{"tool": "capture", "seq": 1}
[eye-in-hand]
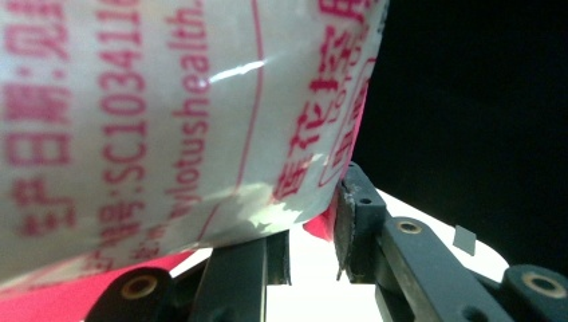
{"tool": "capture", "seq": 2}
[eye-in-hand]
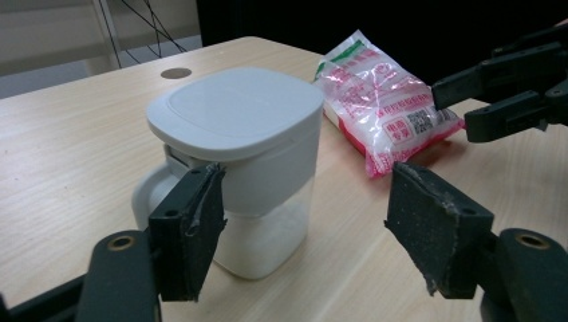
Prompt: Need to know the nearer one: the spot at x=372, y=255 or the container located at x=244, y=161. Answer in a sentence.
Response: Between the spot at x=372, y=255 and the container located at x=244, y=161, the one more in the foreground is the container located at x=244, y=161.

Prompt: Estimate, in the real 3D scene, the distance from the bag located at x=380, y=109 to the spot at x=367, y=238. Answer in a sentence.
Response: The straight-line distance between the bag located at x=380, y=109 and the spot at x=367, y=238 is 13.1 cm.

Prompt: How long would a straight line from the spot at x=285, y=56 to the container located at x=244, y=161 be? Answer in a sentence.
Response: The straight-line distance between the spot at x=285, y=56 and the container located at x=244, y=161 is 47.2 cm.

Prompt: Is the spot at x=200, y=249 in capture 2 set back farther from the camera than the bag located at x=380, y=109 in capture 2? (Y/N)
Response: N

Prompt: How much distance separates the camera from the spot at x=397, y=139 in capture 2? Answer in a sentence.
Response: The estimated depth of the spot at x=397, y=139 in capture 2 from the camera is 27.4 cm.

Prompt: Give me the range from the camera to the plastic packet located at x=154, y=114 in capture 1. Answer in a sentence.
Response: In camera coordinates, the plastic packet located at x=154, y=114 in capture 1 has a depth of 4.2 cm.

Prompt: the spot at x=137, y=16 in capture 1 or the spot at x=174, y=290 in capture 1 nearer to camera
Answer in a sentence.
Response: Between the spot at x=137, y=16 in capture 1 and the spot at x=174, y=290 in capture 1, the lens is nearest to the spot at x=137, y=16 in capture 1.

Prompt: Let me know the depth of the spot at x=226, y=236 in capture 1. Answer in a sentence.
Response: The distance between the camera and the spot at x=226, y=236 in capture 1 comes out to 6.5 cm.

